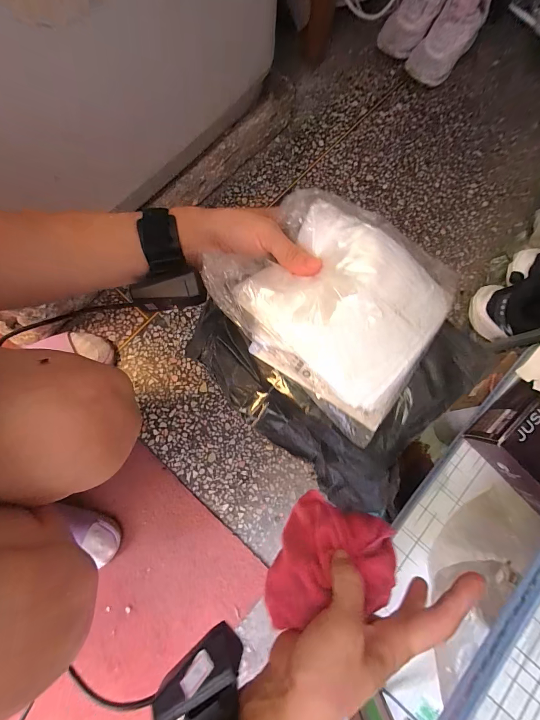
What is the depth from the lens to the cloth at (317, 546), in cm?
28.2
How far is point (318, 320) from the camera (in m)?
0.244
